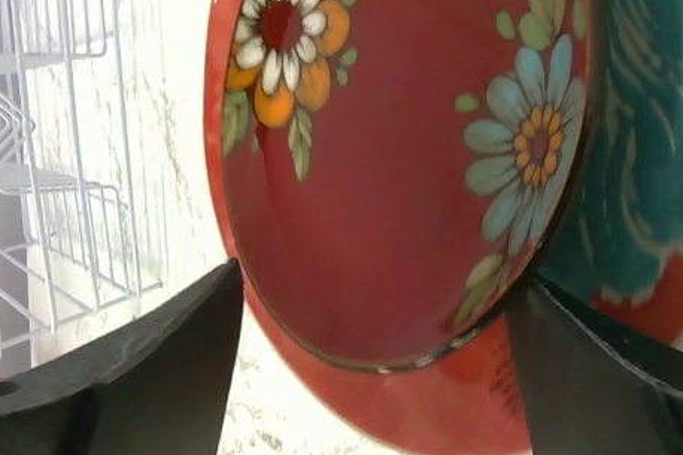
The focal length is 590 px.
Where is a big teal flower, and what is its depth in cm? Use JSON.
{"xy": [527, 145], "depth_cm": 14.9}
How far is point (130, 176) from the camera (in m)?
0.432
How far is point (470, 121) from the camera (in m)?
0.163
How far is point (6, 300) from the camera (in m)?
0.704
